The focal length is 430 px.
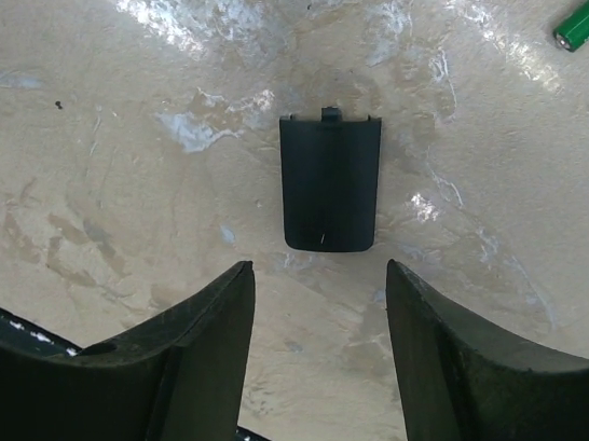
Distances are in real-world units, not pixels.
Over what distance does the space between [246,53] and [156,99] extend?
40 millimetres

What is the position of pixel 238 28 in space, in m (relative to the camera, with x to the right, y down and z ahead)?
(-0.019, -0.068, 0.151)

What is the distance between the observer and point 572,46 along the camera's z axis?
0.132m

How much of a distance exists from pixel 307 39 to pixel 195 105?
0.162 feet

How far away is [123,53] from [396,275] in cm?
12.6

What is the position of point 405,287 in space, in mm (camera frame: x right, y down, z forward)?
(30, 18, 114)

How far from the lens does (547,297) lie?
0.604 feet

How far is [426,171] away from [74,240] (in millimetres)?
160

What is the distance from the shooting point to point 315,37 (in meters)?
0.149

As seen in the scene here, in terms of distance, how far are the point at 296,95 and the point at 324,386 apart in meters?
0.152

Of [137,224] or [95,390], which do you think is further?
[137,224]

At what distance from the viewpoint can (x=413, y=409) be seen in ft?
0.337

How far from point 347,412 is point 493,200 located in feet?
0.465

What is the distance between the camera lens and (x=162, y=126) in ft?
0.560

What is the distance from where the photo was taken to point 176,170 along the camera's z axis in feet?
0.586

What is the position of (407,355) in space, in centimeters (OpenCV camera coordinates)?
(3.0, 3.5, 10.9)

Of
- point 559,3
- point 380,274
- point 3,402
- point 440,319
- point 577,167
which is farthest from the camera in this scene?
point 380,274

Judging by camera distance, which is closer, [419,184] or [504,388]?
[504,388]

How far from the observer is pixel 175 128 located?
17.0cm

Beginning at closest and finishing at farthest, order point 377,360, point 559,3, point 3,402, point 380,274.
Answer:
point 3,402 < point 559,3 < point 380,274 < point 377,360

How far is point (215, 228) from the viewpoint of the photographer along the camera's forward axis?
18.9 centimetres

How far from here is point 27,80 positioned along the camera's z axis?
0.169m

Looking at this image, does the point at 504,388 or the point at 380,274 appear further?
the point at 380,274
